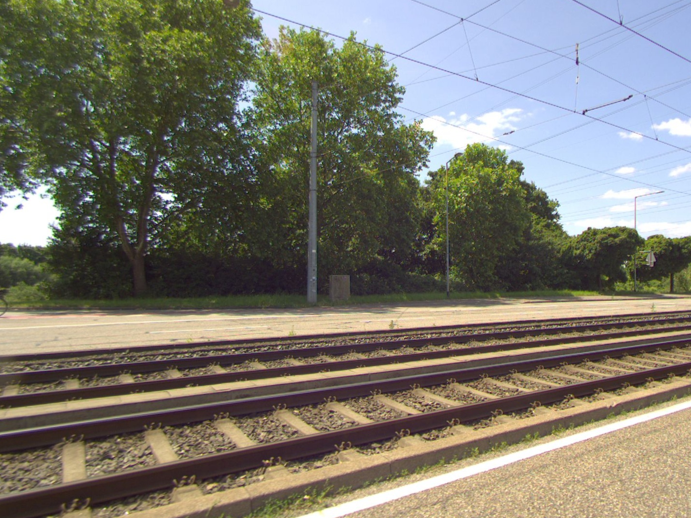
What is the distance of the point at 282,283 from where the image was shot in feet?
103

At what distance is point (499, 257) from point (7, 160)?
103 ft

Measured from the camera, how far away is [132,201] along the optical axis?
27119mm

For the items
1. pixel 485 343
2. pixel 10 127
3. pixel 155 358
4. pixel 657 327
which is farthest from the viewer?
pixel 10 127

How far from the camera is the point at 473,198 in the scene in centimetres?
3215

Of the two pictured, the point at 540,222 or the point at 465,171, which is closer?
the point at 465,171

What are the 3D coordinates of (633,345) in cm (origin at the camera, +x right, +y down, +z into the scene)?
(607, 176, 944)

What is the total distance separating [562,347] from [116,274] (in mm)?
25966

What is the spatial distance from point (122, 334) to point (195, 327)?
1915 mm

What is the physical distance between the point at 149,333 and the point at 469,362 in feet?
26.3

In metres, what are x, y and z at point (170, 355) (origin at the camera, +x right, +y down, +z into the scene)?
(-3.06, 1.65, 8.71)

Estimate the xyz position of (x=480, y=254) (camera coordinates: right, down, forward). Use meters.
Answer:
(9.83, -0.31, 33.54)

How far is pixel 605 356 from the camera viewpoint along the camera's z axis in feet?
28.8

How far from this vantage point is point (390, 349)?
9.99m

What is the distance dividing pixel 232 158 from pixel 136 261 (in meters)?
8.31

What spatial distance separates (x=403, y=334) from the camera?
11.1m

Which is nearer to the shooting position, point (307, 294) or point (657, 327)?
point (657, 327)

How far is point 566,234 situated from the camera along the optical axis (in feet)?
150

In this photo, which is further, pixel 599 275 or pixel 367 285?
pixel 599 275

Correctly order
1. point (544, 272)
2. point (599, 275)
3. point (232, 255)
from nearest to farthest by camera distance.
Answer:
1. point (232, 255)
2. point (544, 272)
3. point (599, 275)

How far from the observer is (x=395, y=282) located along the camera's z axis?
107 ft

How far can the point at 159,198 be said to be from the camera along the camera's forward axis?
1355 inches

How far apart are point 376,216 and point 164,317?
13036mm
